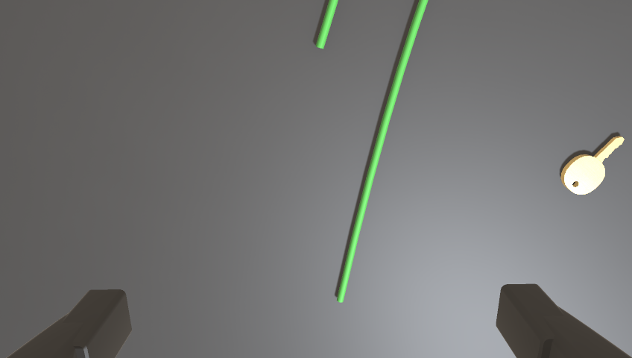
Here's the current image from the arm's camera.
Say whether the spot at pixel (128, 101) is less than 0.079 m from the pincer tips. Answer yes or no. No.
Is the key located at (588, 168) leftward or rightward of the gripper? right
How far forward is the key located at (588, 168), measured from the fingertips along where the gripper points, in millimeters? 155
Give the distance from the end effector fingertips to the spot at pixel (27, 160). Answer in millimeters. 234
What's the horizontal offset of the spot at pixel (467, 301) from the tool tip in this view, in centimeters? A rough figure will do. right: 11
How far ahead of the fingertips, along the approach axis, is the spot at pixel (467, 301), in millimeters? 158
